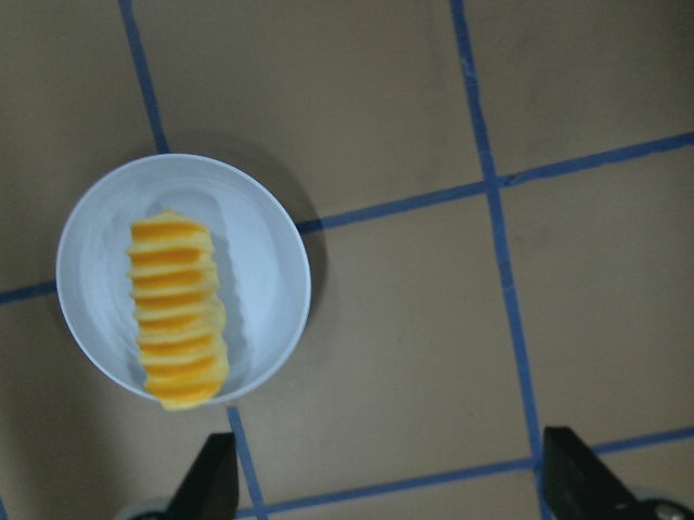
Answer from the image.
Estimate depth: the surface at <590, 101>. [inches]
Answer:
Roughly 14.9 inches
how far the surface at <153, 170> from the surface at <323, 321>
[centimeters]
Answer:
Roughly 17.8 centimeters
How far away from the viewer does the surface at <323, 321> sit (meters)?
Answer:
Roughly 0.417 meters
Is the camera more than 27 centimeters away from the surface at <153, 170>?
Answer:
Yes
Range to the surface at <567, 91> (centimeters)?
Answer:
Roughly 37.7 centimeters
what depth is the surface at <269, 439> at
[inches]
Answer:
Roughly 17.2 inches
